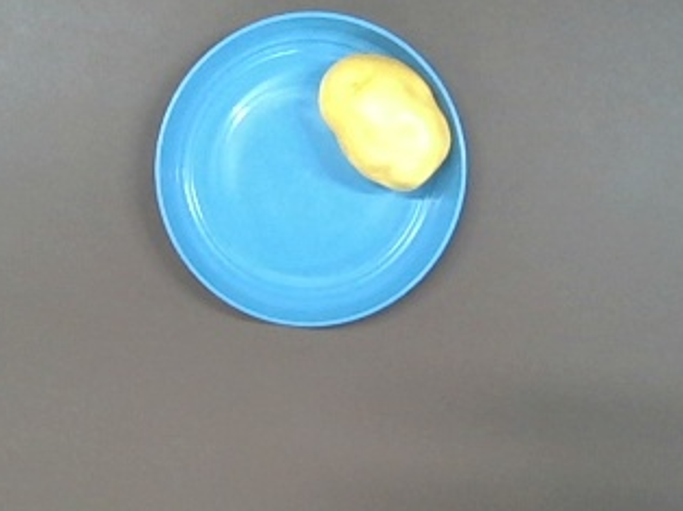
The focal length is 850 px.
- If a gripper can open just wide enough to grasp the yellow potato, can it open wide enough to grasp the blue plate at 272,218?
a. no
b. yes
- a
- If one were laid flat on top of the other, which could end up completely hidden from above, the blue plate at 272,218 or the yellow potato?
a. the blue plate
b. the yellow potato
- b
